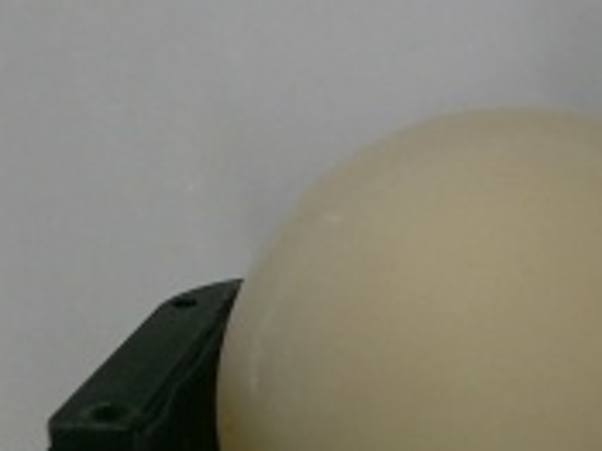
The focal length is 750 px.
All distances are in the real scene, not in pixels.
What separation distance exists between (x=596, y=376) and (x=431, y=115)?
0.070 m

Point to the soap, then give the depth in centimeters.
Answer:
(517, 390), 6.7 centimeters

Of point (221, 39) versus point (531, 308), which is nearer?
point (531, 308)

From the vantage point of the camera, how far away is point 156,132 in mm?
139

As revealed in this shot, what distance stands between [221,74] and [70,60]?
2.8 centimetres

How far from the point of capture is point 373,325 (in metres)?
0.071

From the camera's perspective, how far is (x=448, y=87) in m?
0.127

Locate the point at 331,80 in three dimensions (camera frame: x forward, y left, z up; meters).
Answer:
(0.132, -0.006, 0.025)

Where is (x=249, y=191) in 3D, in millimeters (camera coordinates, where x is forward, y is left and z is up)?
(133, 8, 6)

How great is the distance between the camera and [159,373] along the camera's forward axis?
0.076 m

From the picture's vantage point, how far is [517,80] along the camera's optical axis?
0.125 metres

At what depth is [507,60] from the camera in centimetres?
12.6

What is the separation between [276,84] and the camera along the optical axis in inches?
5.30

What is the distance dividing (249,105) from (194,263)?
0.029 m

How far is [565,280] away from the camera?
67 mm

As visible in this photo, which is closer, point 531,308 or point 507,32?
point 531,308

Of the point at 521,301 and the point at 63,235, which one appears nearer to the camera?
the point at 521,301
